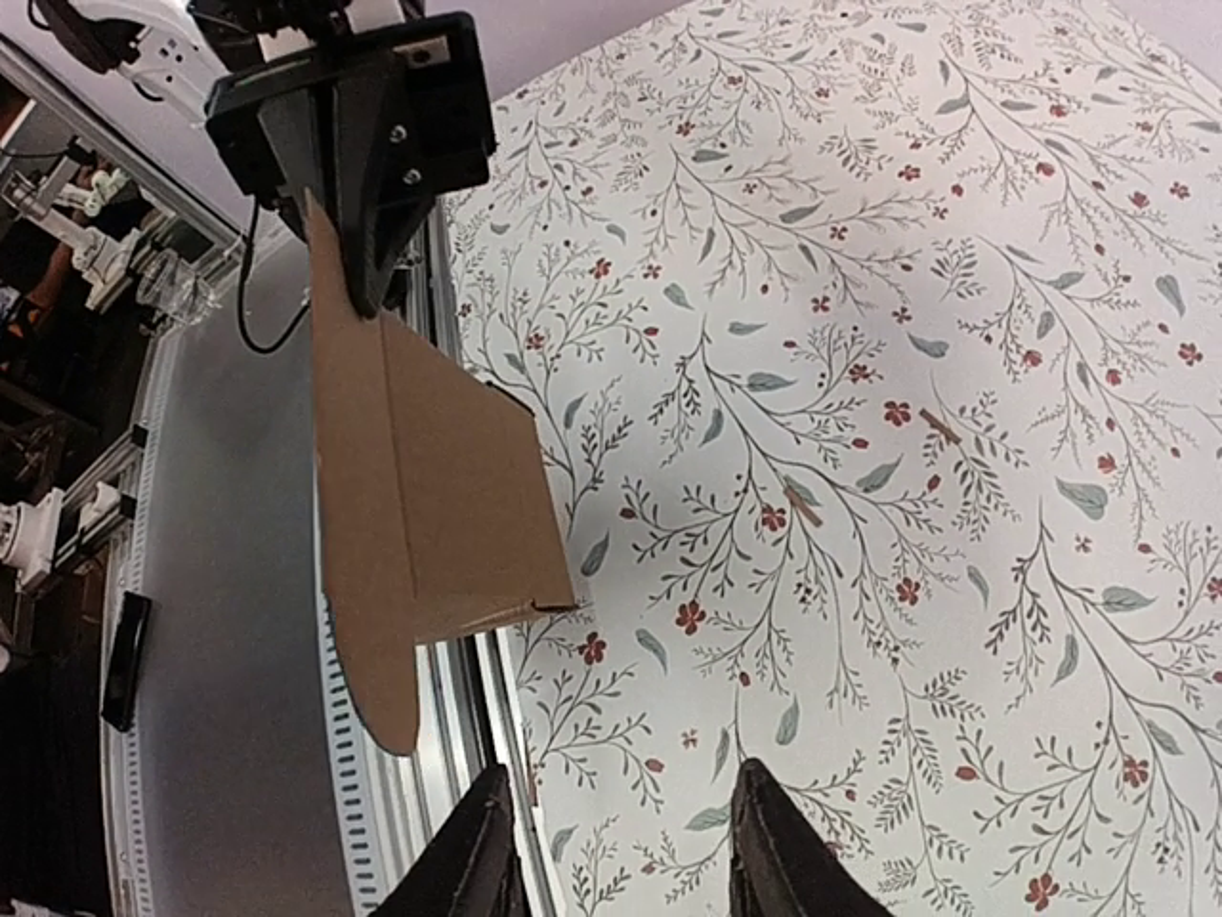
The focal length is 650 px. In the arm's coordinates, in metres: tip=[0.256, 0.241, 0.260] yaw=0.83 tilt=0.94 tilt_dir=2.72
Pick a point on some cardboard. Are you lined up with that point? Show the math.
Cardboard: at (443, 545)
Where the gripper would land if lowered straight down: (817, 746)
Gap right in the picture ≈ -0.092 m
Gap up in the picture ≈ 0.072 m
Picture right, in the arm's axes = (cos(yaw), sin(yaw)) = (cos(0.83), sin(0.83)) = (0.675, 0.738)
Picture up, in the arm's axes = (-sin(yaw), cos(yaw)) = (-0.738, 0.675)
Move = gap right * picture right + gap up * picture up = -0.092 * (0.675, 0.738) + 0.072 * (-0.738, 0.675) = (-0.115, -0.019) m
New position = tip + move = (0.256, 0.241) + (-0.115, -0.019) = (0.141, 0.222) m
Distance to move = sqrt((-0.115)^2 + (-0.019)^2) = 0.117 m
Lined up (within 0.02 m)? 0.117 >= 0.02, so no
